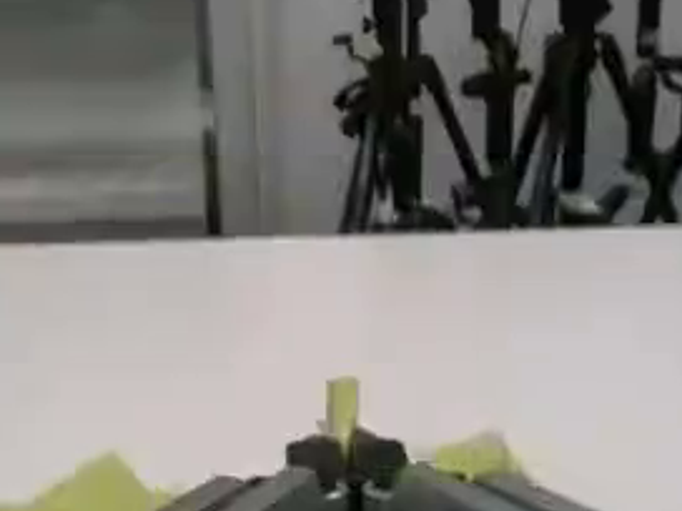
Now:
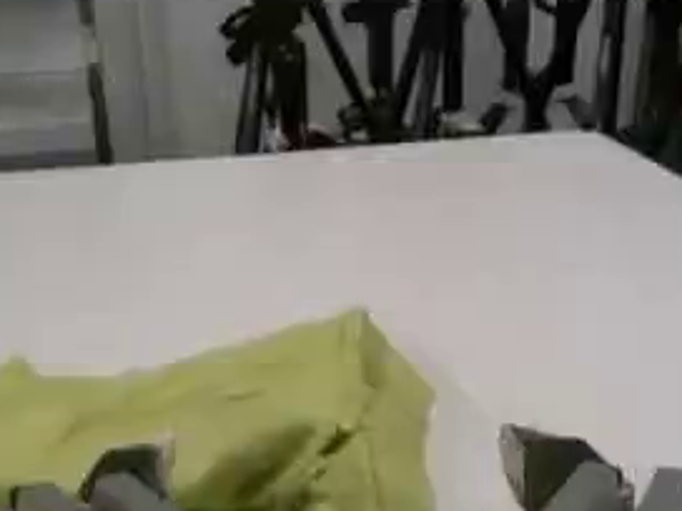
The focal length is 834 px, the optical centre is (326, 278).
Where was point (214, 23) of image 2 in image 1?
[329, 94]
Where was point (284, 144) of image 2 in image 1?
[395, 217]
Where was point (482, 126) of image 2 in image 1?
[602, 208]
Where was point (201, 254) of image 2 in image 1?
[314, 342]
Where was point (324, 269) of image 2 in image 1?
[449, 369]
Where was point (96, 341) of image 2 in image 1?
[199, 439]
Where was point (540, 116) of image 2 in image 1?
[665, 199]
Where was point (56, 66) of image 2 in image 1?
[173, 132]
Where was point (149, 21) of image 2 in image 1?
[265, 90]
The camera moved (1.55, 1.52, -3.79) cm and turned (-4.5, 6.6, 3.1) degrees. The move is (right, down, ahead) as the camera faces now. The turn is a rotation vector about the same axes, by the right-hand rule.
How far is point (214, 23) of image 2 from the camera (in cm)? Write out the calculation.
Same point in image 1: (329, 94)
Lens distortion: small
With the camera's turn undone = (329, 94) rotated by (4.5, -6.6, -3.1) degrees = (220, 25)
Parallax in x = 220 - 214 = 6 px, too small to triangulate
Depth by eye ≈ 157.1 cm
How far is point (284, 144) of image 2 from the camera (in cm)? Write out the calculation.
Same point in image 1: (395, 217)
Lens distortion: small
With the camera's turn undone = (395, 217) rotated by (4.5, -6.6, -3.1) degrees = (294, 150)
Parallax in x = 294 - 284 = 10 px
Pixels from centre = 294 - 326 = -32 px
Depth = (focal length · move right - pixels from centre · move ahead) / parallax = (834 · 1.55 - (-32) · (-3.79)) / 10 = (1292.7 - 121.28) / 10 = 1171.42 / 10 = 117.1 cm
